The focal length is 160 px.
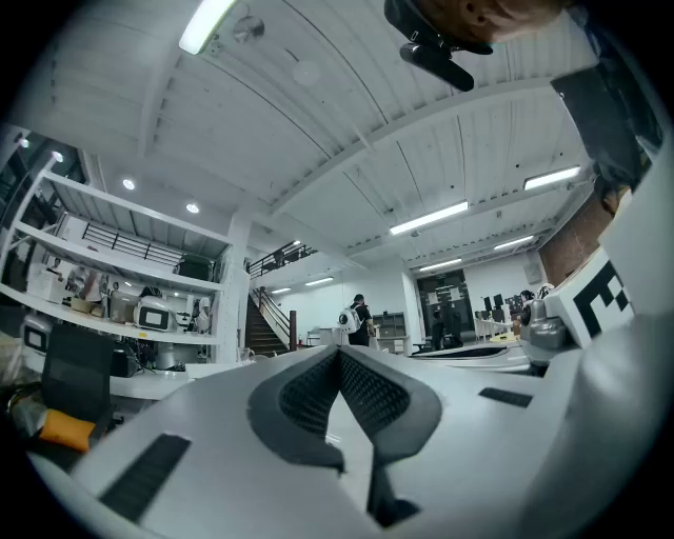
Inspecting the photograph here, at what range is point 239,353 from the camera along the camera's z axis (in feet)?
2.566

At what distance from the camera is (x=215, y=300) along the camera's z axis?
130.8 centimetres

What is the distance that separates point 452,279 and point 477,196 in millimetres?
3775

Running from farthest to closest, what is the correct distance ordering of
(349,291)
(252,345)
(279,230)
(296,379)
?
(349,291) > (252,345) > (279,230) > (296,379)

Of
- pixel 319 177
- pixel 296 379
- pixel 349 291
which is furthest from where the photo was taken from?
pixel 349 291

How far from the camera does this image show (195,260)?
109.8 centimetres

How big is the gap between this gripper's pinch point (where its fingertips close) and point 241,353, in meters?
0.988

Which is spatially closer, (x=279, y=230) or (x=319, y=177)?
(x=319, y=177)

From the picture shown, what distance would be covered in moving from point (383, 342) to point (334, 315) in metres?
1.706

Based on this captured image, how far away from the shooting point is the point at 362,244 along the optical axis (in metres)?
3.522

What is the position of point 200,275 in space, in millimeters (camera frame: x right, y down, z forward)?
(-1166, 53, 1123)

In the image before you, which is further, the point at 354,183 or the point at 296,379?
the point at 354,183

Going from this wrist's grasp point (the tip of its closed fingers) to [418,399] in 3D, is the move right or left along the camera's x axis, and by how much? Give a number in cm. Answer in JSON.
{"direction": "right", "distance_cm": 2.3}

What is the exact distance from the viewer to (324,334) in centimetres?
458.8

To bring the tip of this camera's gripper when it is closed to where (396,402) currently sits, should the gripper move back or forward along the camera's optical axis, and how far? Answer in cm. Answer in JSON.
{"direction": "back", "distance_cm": 5.8}

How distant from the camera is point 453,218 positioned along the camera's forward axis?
2.466 metres

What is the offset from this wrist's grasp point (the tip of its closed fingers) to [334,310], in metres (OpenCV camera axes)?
(-0.072, 1.213, 4.699)

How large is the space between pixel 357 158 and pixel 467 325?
19.649ft

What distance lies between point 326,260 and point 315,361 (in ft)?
13.932

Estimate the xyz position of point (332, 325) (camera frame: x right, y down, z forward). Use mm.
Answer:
(-128, 1737, 4694)

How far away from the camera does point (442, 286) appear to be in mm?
5072

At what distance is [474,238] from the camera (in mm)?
3361

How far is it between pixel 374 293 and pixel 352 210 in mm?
2589

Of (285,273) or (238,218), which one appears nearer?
(238,218)

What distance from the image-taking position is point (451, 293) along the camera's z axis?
15.983 feet

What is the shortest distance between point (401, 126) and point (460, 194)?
1668mm

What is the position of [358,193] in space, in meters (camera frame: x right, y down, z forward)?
(0.315, -1.085, 2.128)
